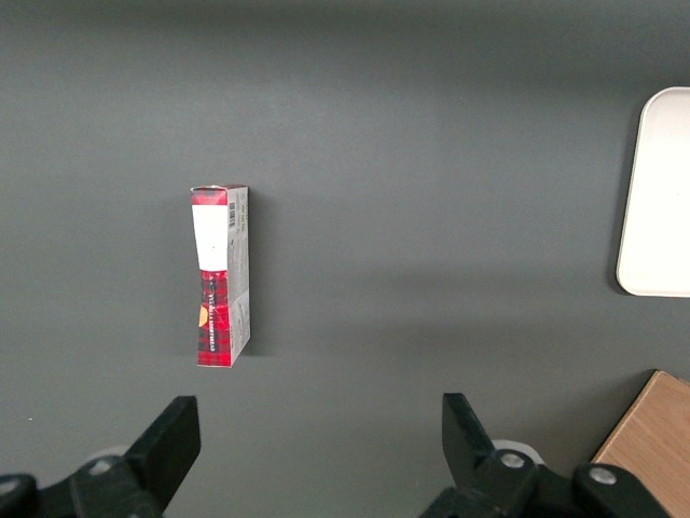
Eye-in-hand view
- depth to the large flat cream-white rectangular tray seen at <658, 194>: 526 mm.
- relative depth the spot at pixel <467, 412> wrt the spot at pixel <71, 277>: -416 mm.
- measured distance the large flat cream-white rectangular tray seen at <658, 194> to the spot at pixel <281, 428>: 585 mm.
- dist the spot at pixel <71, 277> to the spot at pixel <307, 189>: 328 mm.
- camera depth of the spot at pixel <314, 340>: 562 mm.
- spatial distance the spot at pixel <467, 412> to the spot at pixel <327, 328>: 443 mm.
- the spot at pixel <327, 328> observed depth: 559 mm.
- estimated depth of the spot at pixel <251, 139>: 509 mm.
